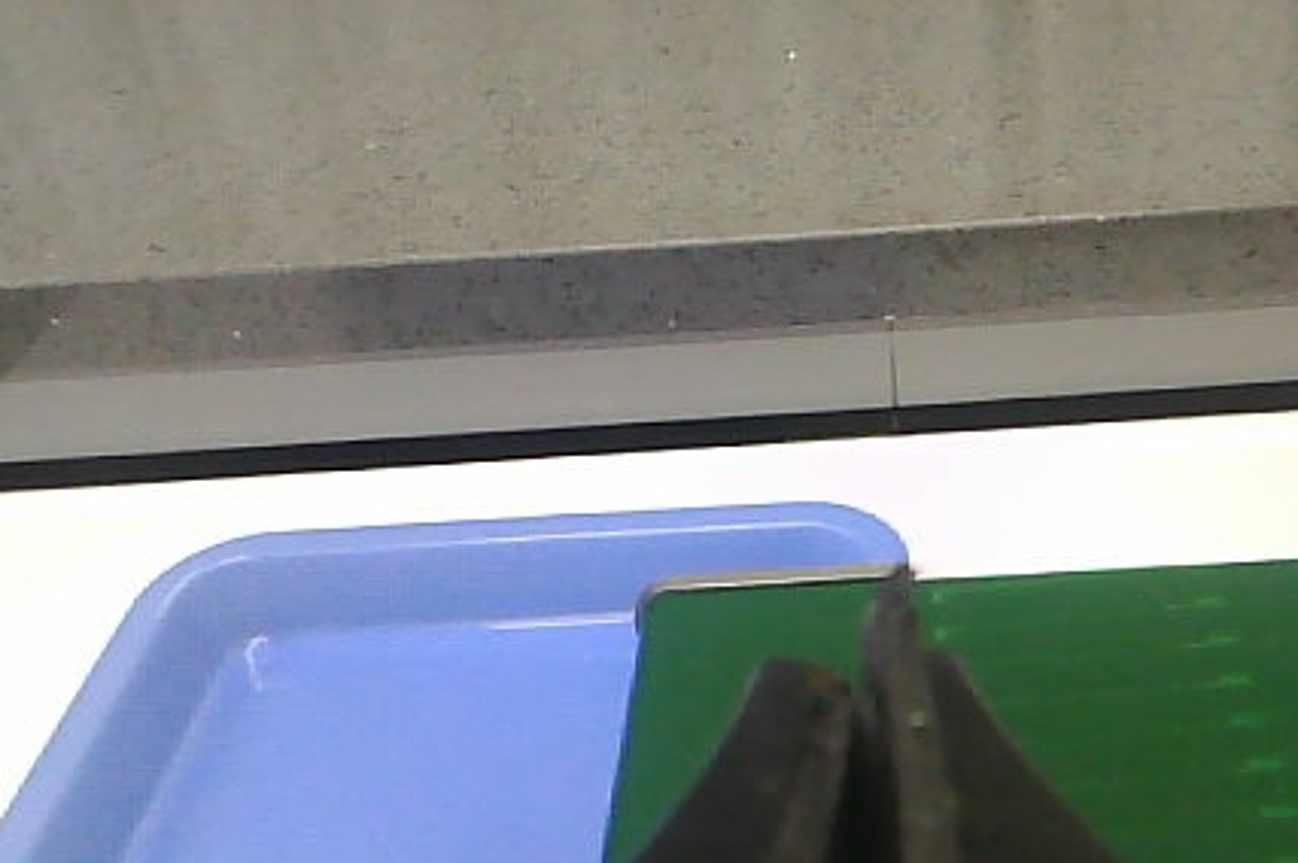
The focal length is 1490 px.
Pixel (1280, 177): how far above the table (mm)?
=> 94 millimeters
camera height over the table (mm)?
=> 351 millimeters
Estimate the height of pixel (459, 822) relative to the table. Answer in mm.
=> 0 millimeters
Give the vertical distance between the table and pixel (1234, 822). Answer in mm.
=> 67 millimeters
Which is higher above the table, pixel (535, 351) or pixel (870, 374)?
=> pixel (535, 351)
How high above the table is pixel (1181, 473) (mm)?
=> 0 millimeters
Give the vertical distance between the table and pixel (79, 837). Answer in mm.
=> 19 millimeters
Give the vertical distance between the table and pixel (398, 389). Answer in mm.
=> 32 millimeters
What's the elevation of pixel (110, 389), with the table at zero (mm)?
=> 41 millimeters
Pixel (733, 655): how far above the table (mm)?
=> 68 millimeters
